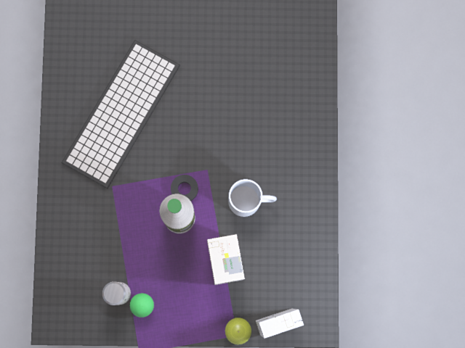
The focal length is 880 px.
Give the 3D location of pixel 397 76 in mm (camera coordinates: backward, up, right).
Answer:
(-2994, 332, 560)

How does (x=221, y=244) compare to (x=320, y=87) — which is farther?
(x=320, y=87)

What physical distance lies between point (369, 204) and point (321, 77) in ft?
2.730

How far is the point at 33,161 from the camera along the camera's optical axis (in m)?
2.925

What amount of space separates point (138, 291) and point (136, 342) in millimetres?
123

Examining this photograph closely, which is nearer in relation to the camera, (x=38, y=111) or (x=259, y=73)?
(x=259, y=73)

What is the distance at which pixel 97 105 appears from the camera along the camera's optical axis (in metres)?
2.174

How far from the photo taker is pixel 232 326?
6.783 feet

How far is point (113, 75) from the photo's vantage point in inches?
86.06

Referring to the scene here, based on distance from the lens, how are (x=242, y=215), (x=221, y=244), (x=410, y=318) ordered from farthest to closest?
(x=410, y=318), (x=242, y=215), (x=221, y=244)

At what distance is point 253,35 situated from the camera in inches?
87.48

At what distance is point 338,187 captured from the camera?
2.937 meters

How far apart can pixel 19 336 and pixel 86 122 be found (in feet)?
3.274

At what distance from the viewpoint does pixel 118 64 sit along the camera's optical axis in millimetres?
2204

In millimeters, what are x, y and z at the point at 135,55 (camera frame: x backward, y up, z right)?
(-2191, 296, -241)

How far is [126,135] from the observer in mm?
2162

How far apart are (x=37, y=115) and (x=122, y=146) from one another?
2.904ft
